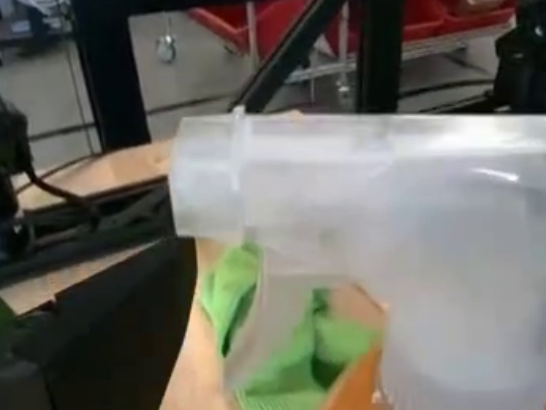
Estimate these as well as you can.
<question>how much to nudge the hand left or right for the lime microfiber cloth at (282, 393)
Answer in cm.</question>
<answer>left 3.2 cm</answer>
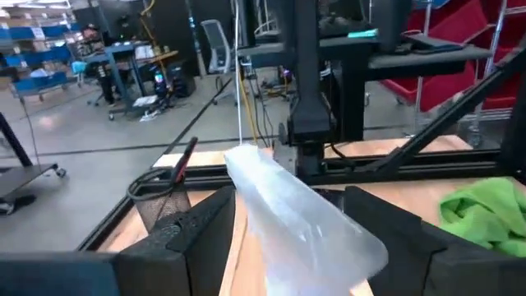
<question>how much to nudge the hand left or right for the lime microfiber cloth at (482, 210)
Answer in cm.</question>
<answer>right 25.8 cm</answer>
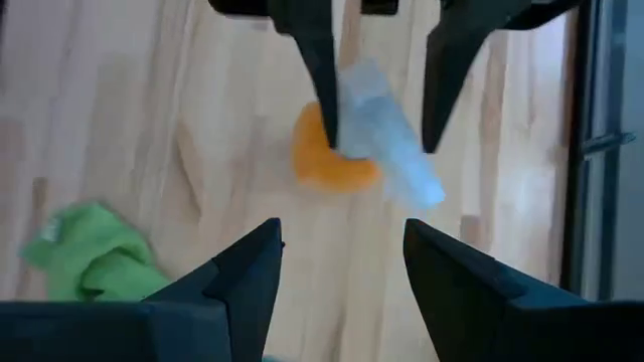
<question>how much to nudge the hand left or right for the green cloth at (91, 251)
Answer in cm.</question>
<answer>left 25.1 cm</answer>
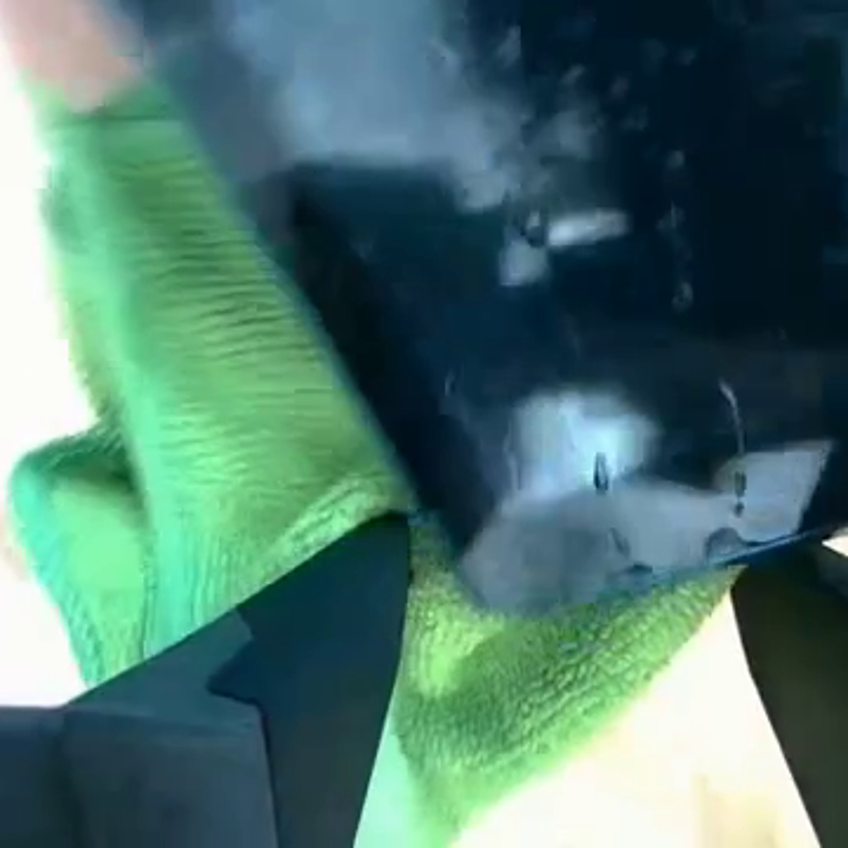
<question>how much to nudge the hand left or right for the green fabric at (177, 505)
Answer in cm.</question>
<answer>left 6.0 cm</answer>
